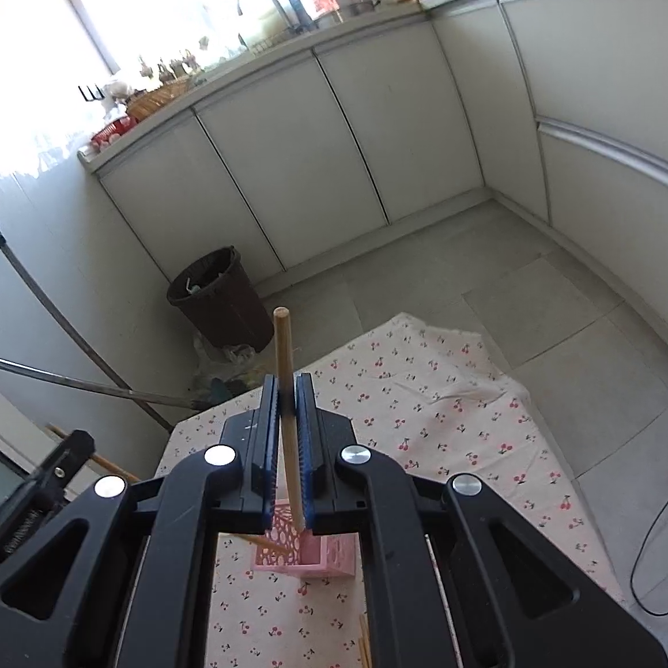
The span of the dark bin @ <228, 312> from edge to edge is 0.21m.
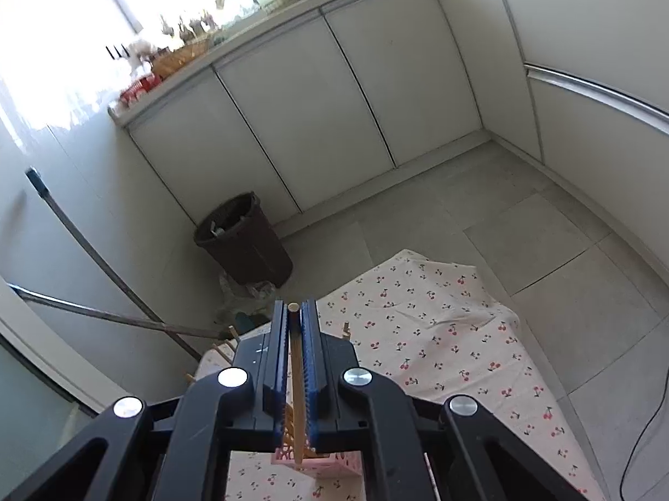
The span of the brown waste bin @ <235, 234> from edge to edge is 0.22m.
